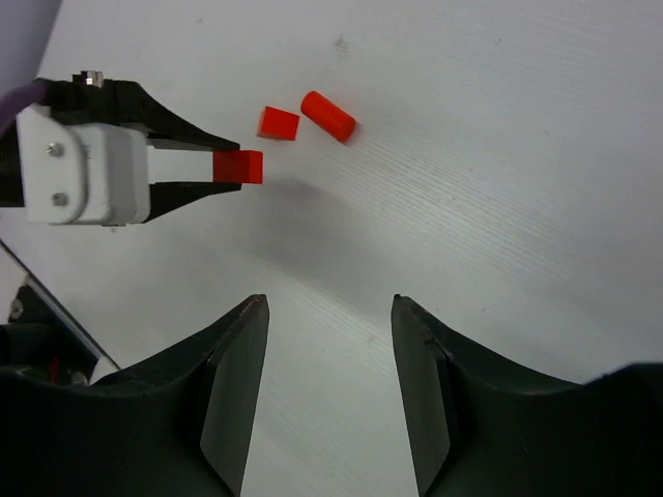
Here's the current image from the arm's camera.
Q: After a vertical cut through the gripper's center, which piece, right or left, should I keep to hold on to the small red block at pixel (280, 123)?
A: left
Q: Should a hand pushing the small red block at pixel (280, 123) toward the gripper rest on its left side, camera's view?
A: yes
